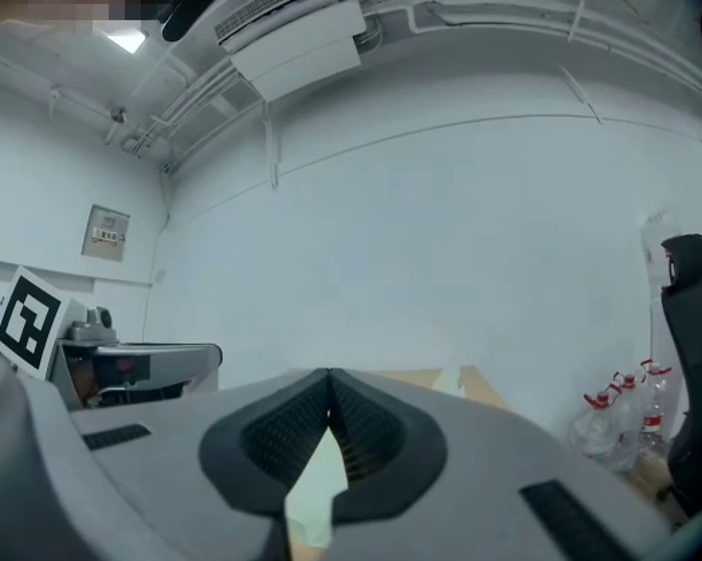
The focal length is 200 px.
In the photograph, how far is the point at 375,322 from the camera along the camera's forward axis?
1.099 m

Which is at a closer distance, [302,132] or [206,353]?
[206,353]

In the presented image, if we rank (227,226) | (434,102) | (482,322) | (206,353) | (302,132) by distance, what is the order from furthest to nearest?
(227,226), (302,132), (434,102), (482,322), (206,353)

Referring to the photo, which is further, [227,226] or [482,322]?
[227,226]

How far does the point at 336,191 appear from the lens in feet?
4.066

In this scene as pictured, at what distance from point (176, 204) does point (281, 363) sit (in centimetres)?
230.7

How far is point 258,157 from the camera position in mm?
1490

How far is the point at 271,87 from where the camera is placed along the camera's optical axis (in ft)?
3.827

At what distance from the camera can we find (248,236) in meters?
1.421

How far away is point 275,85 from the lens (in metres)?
1.149

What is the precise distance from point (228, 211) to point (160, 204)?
1342 millimetres

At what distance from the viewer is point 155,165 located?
5.414 feet

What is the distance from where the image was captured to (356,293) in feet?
3.753

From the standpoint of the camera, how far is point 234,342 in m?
1.370

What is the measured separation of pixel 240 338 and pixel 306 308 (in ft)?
2.019

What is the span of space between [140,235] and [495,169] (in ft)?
10.807

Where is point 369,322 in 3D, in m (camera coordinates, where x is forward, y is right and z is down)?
(1.106, 0.104, 0.231)

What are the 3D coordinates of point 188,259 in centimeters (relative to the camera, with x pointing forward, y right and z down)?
(164.9, -161.4, -18.8)

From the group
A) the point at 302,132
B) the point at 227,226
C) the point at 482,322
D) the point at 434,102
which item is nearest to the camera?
the point at 482,322

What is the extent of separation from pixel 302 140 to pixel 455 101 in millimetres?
1190

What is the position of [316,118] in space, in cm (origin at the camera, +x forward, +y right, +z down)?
(136.5, -26.2, -133.3)

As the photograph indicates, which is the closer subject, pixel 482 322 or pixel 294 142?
pixel 482 322

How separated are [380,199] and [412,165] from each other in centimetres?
29.7
